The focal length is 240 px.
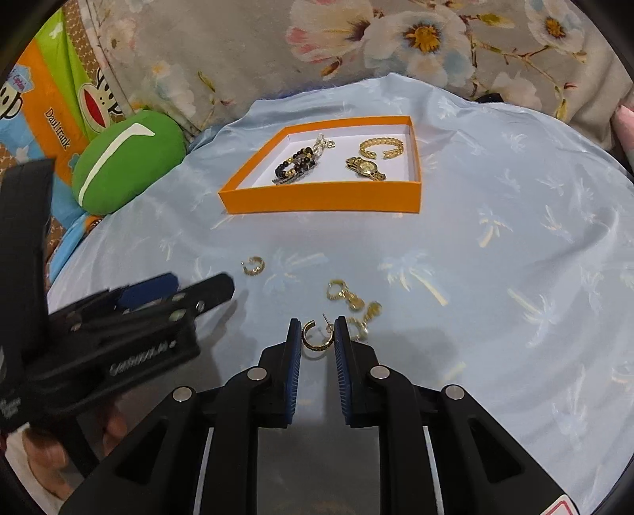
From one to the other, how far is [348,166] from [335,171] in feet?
0.054

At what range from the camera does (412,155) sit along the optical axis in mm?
265

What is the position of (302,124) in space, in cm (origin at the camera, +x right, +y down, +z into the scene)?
(-2.6, -23.3, 35.6)

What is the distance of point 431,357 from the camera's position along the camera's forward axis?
0.119 metres

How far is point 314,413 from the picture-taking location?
0.112 meters

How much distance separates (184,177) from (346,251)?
0.374 m

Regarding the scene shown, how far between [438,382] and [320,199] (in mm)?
177

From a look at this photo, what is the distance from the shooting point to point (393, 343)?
0.130 m

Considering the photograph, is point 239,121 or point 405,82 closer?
point 405,82

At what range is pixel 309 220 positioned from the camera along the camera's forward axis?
22.5cm

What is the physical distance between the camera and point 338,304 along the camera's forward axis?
15.7 cm

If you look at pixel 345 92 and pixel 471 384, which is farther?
pixel 345 92

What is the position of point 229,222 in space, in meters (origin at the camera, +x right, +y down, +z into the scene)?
(-0.098, -0.049, 0.256)

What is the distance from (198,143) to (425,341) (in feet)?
2.252

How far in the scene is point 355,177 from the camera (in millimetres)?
262

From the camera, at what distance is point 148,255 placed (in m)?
0.255

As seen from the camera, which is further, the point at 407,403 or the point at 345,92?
the point at 345,92
